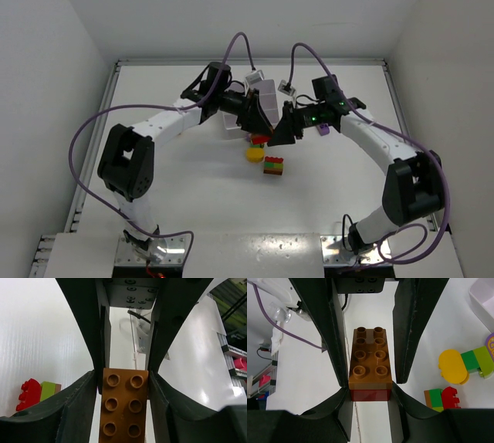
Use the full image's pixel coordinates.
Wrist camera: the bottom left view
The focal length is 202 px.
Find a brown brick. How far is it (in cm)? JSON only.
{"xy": [122, 415], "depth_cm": 13.7}
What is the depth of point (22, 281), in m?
0.38
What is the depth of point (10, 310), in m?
0.34
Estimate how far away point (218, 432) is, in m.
0.04
